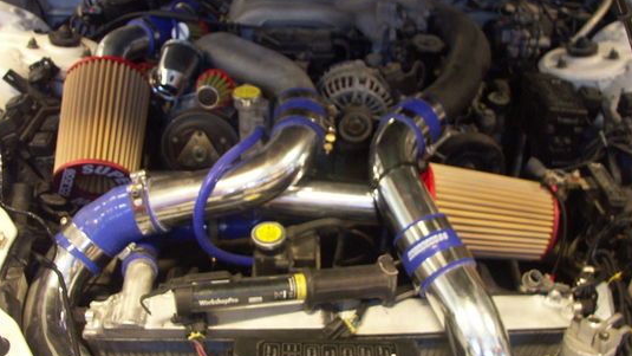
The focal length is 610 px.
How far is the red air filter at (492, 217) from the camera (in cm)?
103.0
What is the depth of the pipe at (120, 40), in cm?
115.5
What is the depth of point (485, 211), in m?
0.959
